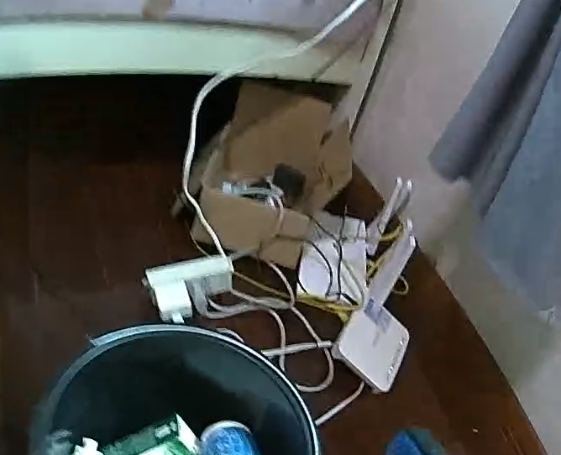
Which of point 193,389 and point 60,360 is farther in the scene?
point 60,360

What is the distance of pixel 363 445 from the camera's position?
0.701 m

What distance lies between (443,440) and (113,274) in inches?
23.80

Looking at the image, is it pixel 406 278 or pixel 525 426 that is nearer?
pixel 525 426

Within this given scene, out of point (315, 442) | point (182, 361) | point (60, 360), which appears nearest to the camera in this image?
point (315, 442)

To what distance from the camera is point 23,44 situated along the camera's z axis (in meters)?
0.700

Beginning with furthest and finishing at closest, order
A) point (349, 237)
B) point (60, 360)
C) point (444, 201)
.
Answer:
point (349, 237) → point (444, 201) → point (60, 360)

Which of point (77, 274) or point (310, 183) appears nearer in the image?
point (77, 274)

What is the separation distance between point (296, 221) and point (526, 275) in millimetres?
440

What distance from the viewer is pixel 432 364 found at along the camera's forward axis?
857 mm

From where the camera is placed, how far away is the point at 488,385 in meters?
0.795

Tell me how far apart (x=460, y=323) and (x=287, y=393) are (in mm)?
526

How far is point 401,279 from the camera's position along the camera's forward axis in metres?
0.987

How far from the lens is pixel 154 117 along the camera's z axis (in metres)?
1.239

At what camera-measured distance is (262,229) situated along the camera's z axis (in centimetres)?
89.2

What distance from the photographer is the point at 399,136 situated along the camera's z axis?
101.4 cm

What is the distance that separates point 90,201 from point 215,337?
0.583 metres

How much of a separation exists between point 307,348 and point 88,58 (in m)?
0.591

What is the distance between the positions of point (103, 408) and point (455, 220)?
26.78 inches

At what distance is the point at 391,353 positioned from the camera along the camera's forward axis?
813 millimetres

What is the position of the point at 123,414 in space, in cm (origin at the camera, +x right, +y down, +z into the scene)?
(-15.9, 19.5, 49.3)

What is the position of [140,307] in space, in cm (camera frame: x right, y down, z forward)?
(-21.8, 12.5, 77.8)

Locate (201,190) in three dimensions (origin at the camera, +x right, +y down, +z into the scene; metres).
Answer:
(-0.132, -0.062, 0.868)
